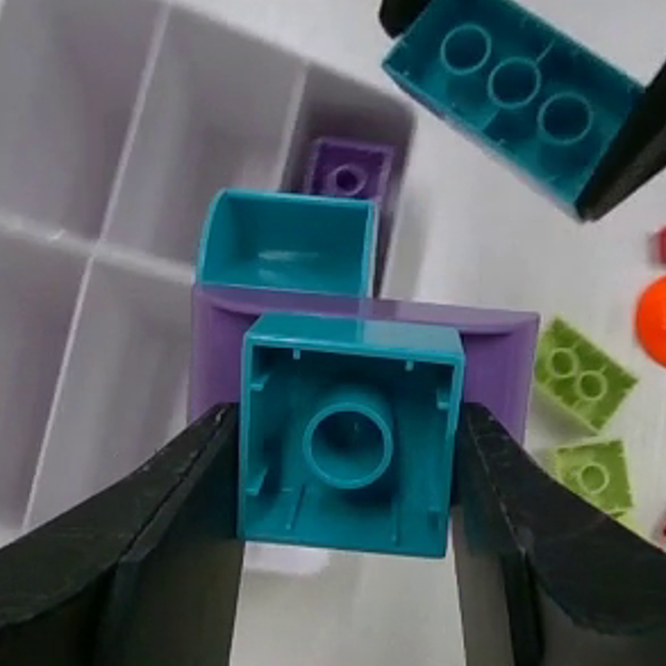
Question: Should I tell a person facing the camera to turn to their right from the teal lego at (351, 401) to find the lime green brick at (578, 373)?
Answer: no

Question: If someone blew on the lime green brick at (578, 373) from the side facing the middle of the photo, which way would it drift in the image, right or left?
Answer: right

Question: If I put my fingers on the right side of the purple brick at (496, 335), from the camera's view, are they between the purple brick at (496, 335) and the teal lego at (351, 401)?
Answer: no

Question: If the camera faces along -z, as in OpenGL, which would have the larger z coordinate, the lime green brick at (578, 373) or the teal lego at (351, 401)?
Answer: the teal lego

